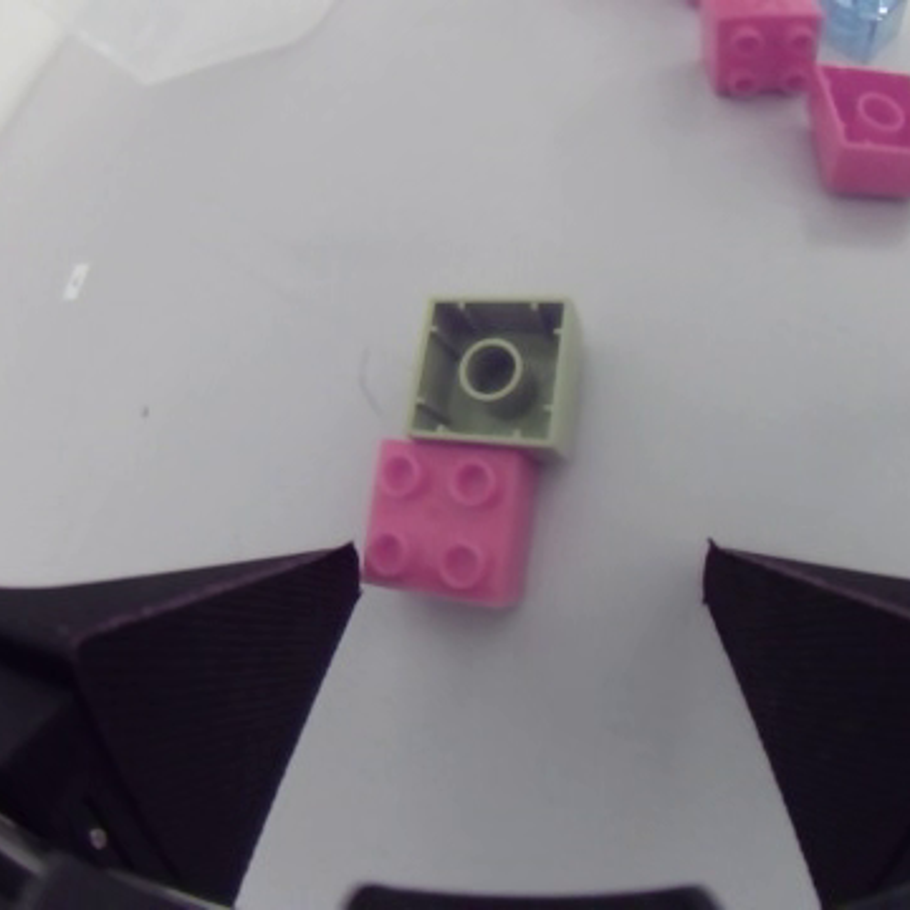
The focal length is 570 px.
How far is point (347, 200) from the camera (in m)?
0.166
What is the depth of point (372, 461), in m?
0.141
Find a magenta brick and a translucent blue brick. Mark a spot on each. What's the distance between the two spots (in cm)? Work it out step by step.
Magenta brick: pixel (456, 491), depth ≈ 11.0 cm
Translucent blue brick: pixel (865, 39), depth ≈ 13.1 cm
Gap across the image ≈ 18.1 cm
Depth gap = 13.1 − 11.0 = 2.1 cm
Total distance = √(gap across the image² + depth gap²) = √(18.1² + 2.1²) = 18.2 cm
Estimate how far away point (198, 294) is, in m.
0.173
